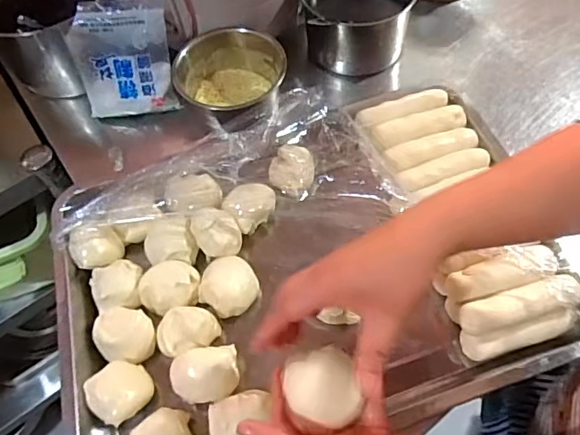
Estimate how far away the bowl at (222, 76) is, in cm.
62.6
